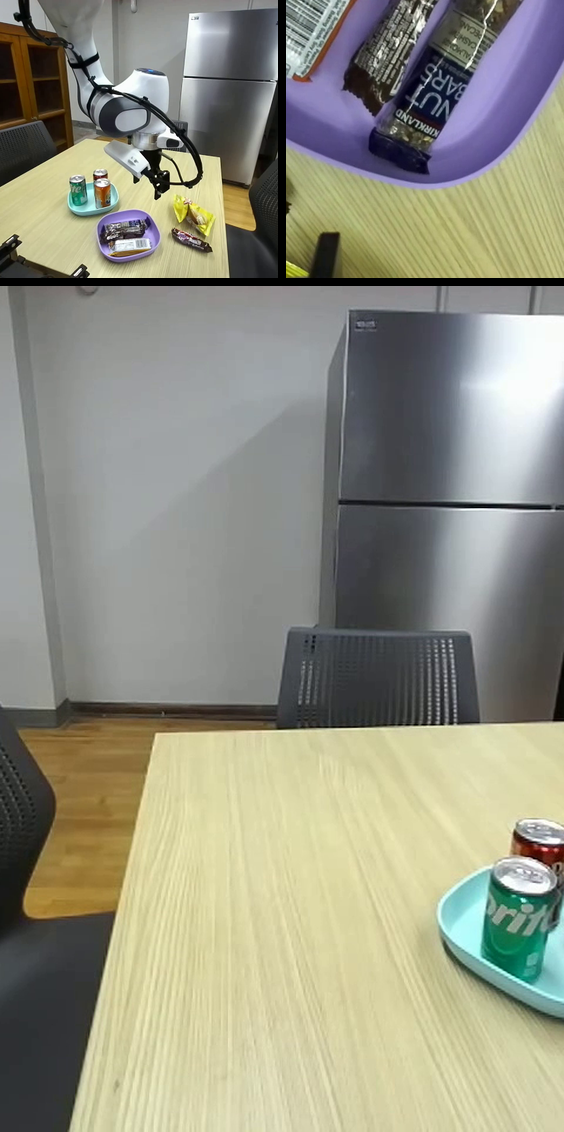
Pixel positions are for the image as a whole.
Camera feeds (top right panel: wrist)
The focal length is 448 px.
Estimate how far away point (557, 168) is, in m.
0.322
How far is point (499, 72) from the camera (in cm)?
28.2
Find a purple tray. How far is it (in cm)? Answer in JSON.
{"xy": [325, 126], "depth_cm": 27.9}
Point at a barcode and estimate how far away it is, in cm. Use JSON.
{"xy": [300, 27], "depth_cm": 22.9}
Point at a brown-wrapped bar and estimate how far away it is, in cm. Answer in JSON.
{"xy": [392, 43], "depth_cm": 23.3}
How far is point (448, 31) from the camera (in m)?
0.247
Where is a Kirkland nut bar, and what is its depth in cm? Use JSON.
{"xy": [431, 92], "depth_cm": 25.7}
